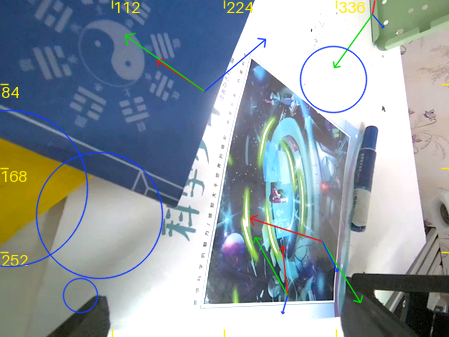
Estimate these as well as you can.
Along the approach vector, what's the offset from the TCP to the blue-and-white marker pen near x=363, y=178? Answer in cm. 18.4 cm
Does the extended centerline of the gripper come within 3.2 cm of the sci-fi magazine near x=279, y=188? No
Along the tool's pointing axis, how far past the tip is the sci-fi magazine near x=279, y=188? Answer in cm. 11.2 cm
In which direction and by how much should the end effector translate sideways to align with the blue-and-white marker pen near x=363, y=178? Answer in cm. Right by 16.2 cm
